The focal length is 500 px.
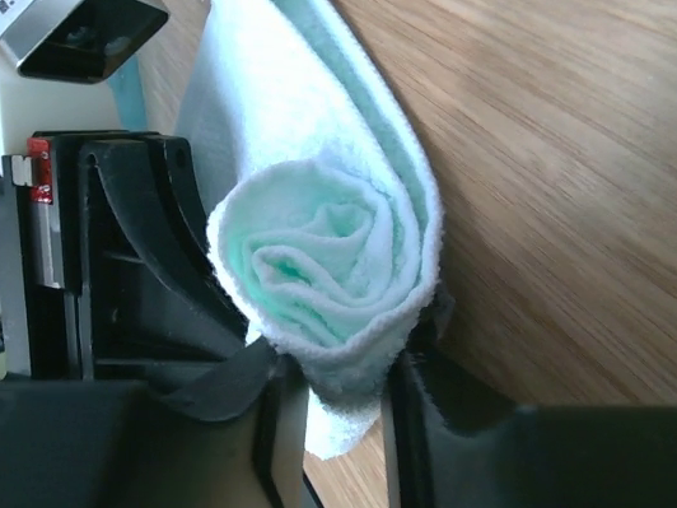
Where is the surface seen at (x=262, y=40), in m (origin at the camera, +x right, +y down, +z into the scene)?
(-0.022, -0.063, 0.147)

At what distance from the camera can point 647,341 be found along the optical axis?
82 mm

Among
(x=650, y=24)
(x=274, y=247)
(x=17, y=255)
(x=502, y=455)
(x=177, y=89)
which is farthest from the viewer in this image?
(x=177, y=89)

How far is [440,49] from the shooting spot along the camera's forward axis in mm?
106

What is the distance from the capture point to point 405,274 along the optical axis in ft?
0.388

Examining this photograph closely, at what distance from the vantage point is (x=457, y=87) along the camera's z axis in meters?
0.105

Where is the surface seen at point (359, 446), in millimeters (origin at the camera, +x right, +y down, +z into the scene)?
(9, 79, 203)

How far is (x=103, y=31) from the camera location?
171mm

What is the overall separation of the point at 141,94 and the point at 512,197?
34.3 cm

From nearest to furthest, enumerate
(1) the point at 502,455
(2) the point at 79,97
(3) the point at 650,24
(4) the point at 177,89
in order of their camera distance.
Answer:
1. (1) the point at 502,455
2. (3) the point at 650,24
3. (2) the point at 79,97
4. (4) the point at 177,89

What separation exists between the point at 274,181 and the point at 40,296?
0.339ft

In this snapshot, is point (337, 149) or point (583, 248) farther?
point (337, 149)

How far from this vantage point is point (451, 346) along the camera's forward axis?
0.430 feet

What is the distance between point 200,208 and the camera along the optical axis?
198 millimetres

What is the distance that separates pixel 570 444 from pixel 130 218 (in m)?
0.160

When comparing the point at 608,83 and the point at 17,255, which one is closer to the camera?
the point at 608,83

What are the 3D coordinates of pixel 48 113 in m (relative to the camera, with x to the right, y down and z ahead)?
(-0.102, -0.050, 0.178)

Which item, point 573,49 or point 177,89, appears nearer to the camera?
point 573,49

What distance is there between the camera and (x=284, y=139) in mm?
155

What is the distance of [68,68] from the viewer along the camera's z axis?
0.578 feet

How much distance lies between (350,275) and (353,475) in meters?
0.129

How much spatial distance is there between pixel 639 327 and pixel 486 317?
0.037 m
